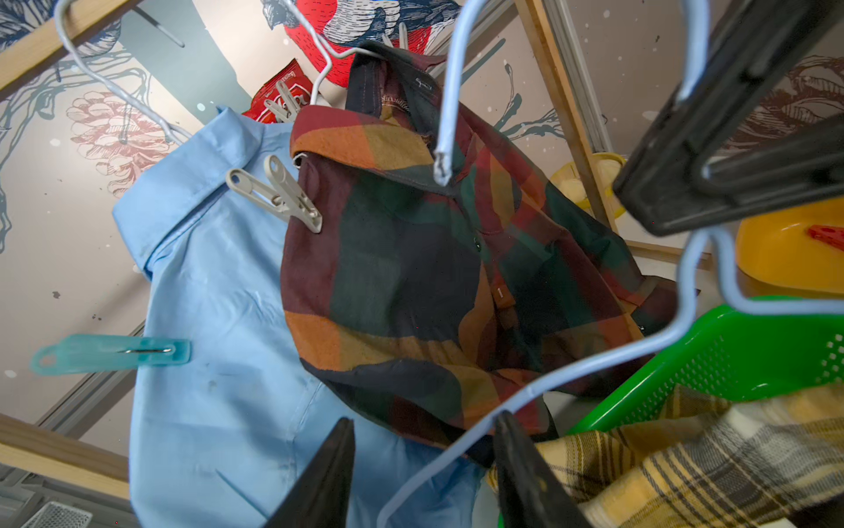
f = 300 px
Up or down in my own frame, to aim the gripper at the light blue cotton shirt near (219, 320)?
down
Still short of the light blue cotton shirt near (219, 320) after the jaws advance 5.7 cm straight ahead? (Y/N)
Y.
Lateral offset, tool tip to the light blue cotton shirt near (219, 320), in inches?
5.0 left
